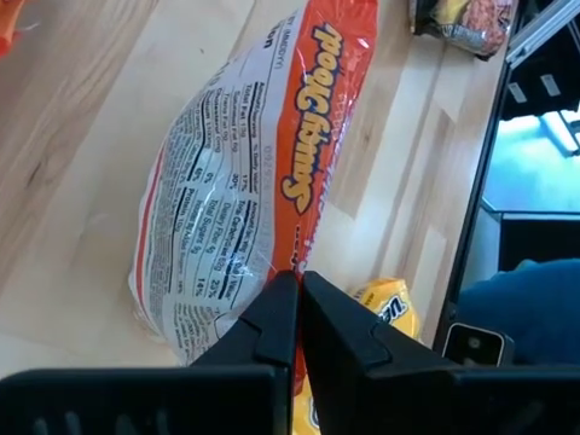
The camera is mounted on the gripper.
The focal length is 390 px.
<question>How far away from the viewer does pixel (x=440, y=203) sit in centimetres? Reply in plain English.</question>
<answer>Looks like 36 cm.</answer>
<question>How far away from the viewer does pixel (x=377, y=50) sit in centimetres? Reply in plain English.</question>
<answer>Looks like 30 cm.</answer>
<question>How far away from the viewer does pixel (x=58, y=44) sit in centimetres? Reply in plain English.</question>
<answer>Looks like 16 cm.</answer>
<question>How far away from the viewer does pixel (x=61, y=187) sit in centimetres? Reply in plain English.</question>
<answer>Looks like 16 cm.</answer>
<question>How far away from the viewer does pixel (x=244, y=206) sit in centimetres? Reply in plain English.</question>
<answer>Looks like 11 cm.</answer>
